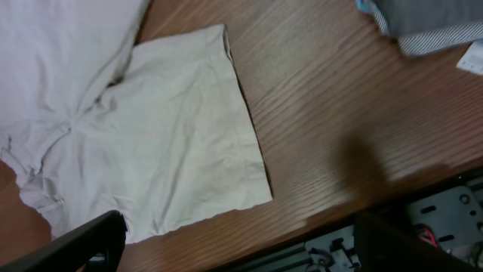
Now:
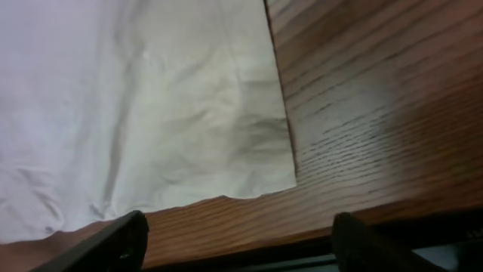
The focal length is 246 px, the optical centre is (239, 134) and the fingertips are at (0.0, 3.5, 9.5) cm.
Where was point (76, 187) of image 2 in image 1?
[146, 209]
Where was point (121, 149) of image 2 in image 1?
[176, 183]
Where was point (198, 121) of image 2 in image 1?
[220, 164]
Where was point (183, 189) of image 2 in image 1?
[210, 204]
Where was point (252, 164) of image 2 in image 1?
[248, 186]
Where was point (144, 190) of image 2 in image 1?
[187, 208]
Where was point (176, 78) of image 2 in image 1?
[209, 143]
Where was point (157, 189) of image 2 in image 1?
[195, 206]
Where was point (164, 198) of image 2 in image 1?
[199, 211]
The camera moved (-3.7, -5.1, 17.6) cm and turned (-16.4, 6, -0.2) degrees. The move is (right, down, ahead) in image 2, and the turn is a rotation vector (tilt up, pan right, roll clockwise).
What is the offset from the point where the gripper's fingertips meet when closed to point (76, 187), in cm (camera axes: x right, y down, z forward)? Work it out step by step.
Same point in image 1: (146, 209)
Lens distortion: small
Corrected for the turn = (146, 209) rotated by (16.4, -6, 0.2) degrees = (120, 138)
Disparity in y = 138 − 187 = -49 px
Pixels from centre = 138 − 134 = 4 px
Depth = (focal length × move down − pixels from centre × move ahead) / disparity = (246 × (-5.1) − 4 × 17.6) / (-49) = (-1254.6 − 70.4) / (-49) = -1325 / (-49) = 27.0 cm
Right of the camera ≈ -18.1 cm
Down from the camera ≈ 5.8 cm
From the fingertips = (right, down, depth) − fingertips = (-18.1, 5.8, 27.0) − (0.0, 3.5, 9.5) = (-18.1, 2.3, 17.5) cm
Between the fingers? no
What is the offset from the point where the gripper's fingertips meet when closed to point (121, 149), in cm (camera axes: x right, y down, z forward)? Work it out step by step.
Same point in image 1: (176, 183)
Lens distortion: small
Corrected for the turn = (176, 183) rotated by (16.4, -6, 0.2) degrees = (149, 112)
Disparity in y = 112 − 149 = -37 px
Pixels from centre = 112 − 134 = -22 px
Depth = (focal length × move down − pixels from centre × move ahead) / disparity = (246 × (-5.1) − (-22) × 17.6) / (-37) = (-1254.6 − (-387.2)) / (-37) = -867.4 / (-37) = 23.4 cm
Right of the camera = (x − centre x) × depth / focal length = (121 − 239) × 23.4 / 246 = -11.2 cm
Down from the camera = (y − centre y) × depth / focal length = (149 − 134) × 23.4 / 246 = 1.4 cm
From the fingertips = (right, down, depth) − fingertips = (-11.2, 1.4, 23.4) − (0.0, 3.5, 9.5) = (-11.2, -2.1, 13.9) cm
Between the fingers? no
